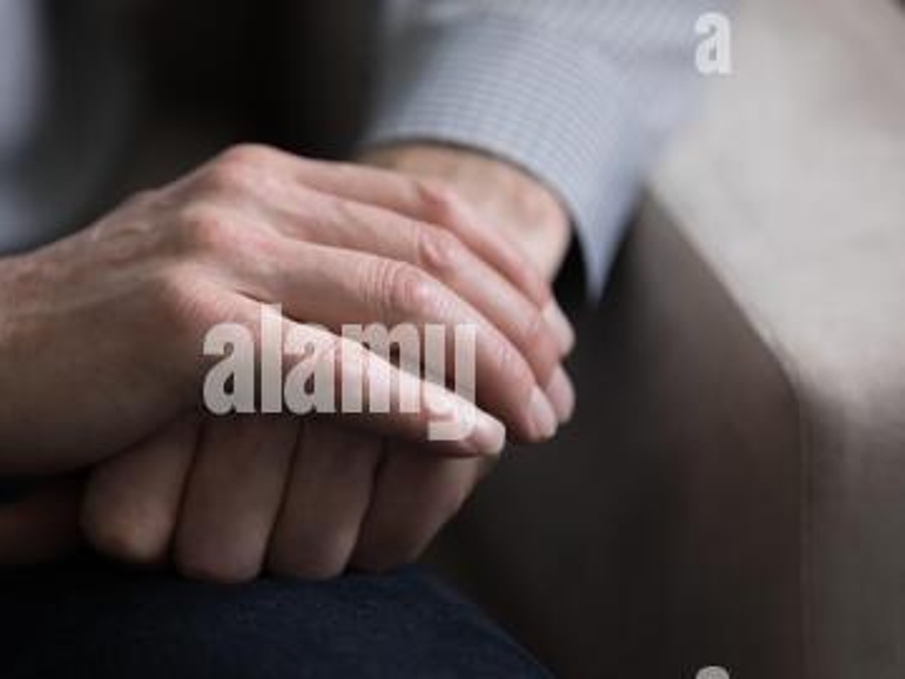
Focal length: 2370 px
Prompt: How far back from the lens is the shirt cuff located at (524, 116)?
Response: The estimated depth of the shirt cuff located at (524, 116) from the camera is 82.0cm.

